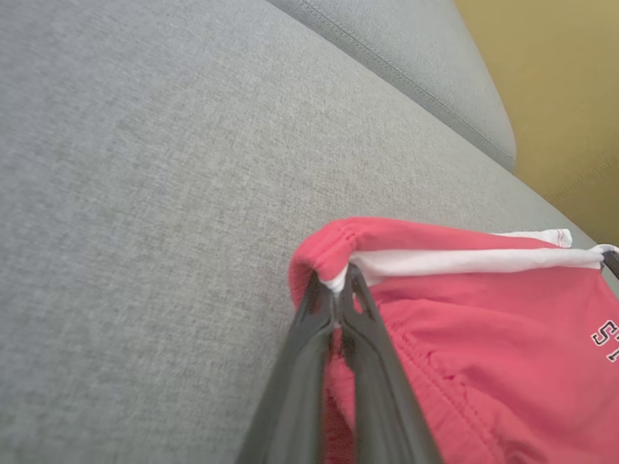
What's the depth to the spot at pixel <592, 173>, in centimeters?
50.4 cm.
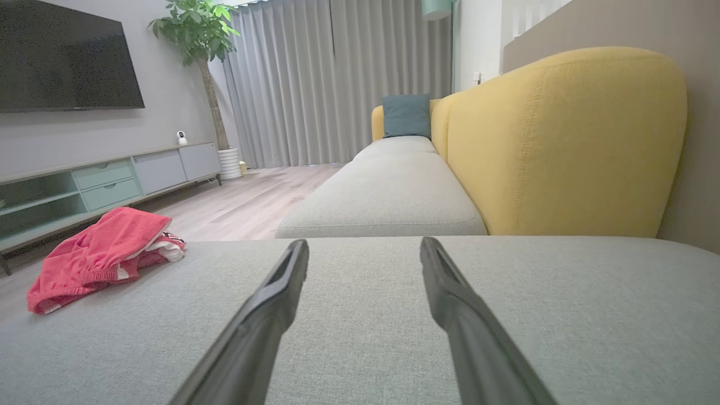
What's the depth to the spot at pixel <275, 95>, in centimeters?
377.3 cm.
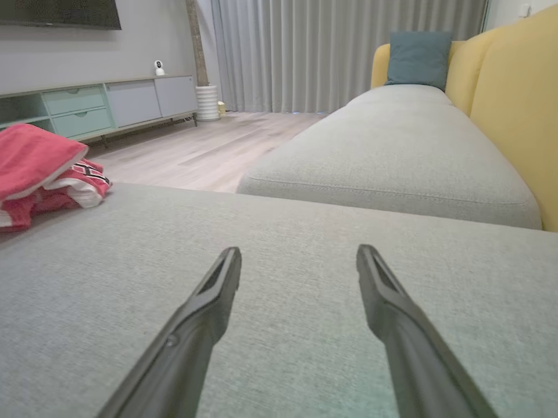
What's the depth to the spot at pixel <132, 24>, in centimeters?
272.0 cm.
